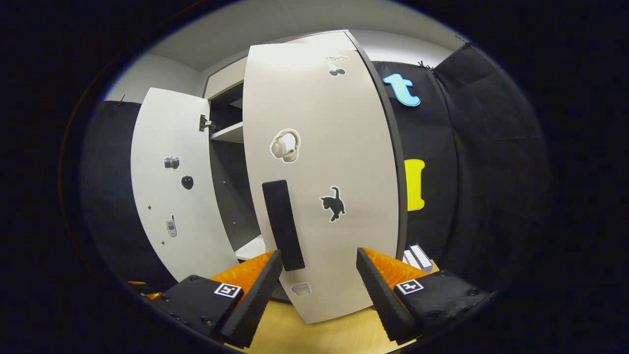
Query: How far is the spot at pixel (x=421, y=132) from me, looking through this camera?
A) 129 cm B) 92 cm C) 183 cm D) 65 cm
Result: D
Query: How far is the spot at pixel (x=350, y=169) from me, looking through this camera?
A) 27 cm B) 54 cm
Result: A
Query: How far is the spot at pixel (x=371, y=168) from me, looking through this camera?
A) 18 cm B) 27 cm C) 40 cm
Result: B
Query: How far is the spot at pixel (x=214, y=268) from me, looking through this camera?
A) 69 cm B) 21 cm C) 46 cm D) 31 cm
Result: D
Query: How far is the spot at pixel (x=393, y=277) from me, looking through this camera?
A) 2 cm B) 8 cm C) 4 cm D) 15 cm
Result: B
Query: How far is the spot at pixel (x=308, y=168) from me, looking through this camera?
A) 53 cm B) 27 cm
Result: B
Query: how far away is the spot at pixel (x=395, y=78) from the camera in this shot
A) 107 cm B) 65 cm C) 177 cm
Result: B
